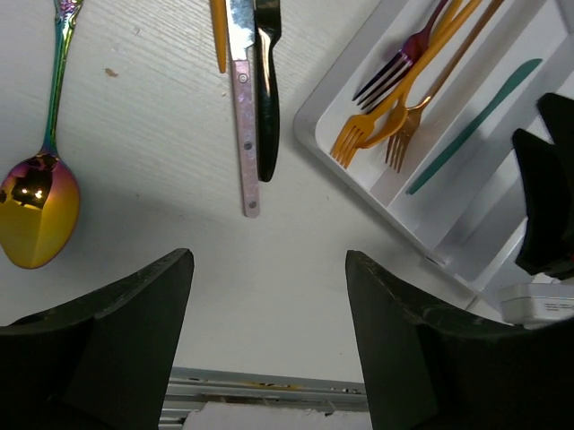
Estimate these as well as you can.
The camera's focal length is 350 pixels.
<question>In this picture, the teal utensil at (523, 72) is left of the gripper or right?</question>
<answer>I'd say right.</answer>
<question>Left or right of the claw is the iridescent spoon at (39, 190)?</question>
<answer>Easy: left.</answer>
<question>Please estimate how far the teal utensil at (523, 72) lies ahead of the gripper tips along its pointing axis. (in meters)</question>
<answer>Approximately 0.248 m.</answer>
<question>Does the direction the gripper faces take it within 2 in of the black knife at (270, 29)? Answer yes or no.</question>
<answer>yes</answer>
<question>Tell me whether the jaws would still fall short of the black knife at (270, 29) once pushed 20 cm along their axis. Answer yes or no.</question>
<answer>no</answer>
